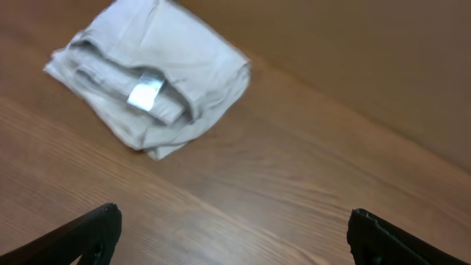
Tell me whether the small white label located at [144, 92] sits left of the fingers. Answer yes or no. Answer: yes
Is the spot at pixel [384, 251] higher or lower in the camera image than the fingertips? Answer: lower
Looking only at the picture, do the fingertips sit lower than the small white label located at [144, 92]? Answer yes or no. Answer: yes
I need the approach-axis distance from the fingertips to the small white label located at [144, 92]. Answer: roughly 30.4 cm
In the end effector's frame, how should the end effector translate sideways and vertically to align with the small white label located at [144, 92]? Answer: 14.8 cm left and 3.8 cm down
